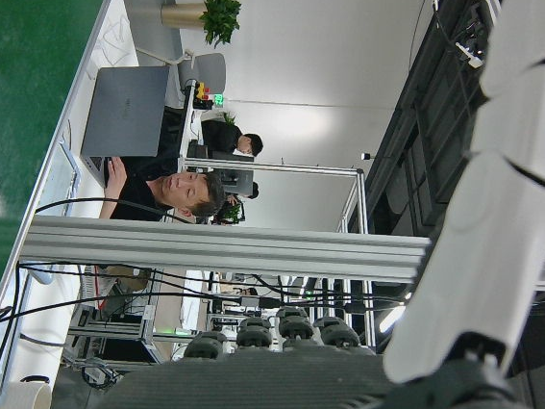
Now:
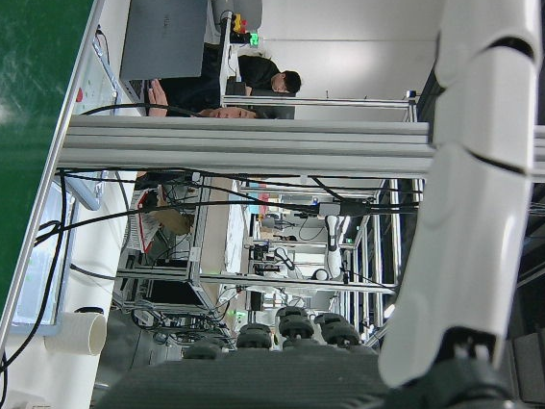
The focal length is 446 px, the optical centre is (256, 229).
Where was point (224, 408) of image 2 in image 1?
on the gripper
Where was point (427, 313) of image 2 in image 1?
on the gripper
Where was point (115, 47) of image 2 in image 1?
[78, 127]
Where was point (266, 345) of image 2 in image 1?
on the gripper
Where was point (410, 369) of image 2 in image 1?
on the gripper
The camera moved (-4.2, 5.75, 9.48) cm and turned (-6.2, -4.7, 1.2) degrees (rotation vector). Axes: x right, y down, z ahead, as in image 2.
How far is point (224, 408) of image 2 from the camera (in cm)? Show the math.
Match in image 1: it moves with the camera, so can't triangulate
Estimated depth ≈ 9.5 cm
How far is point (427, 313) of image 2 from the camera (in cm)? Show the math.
Match in image 1: it moves with the camera, so can't triangulate
Estimated depth ≈ 9.1 cm
